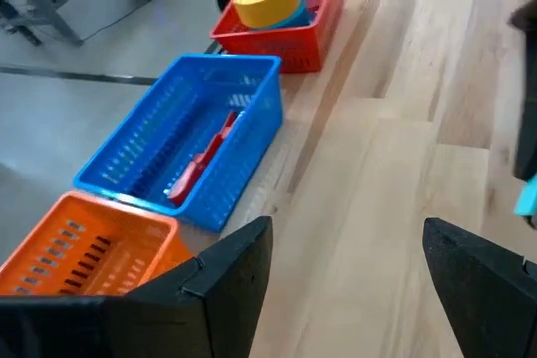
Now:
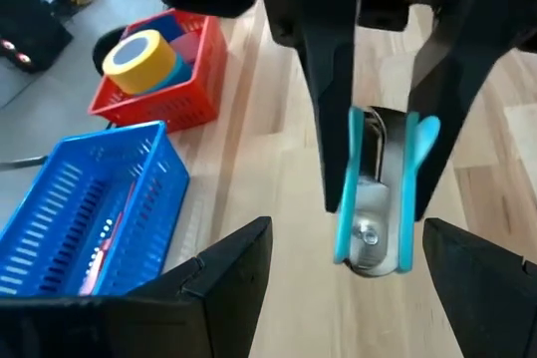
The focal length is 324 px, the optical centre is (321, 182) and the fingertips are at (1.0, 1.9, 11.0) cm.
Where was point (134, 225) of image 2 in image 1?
[229, 152]
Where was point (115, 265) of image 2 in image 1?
[207, 183]
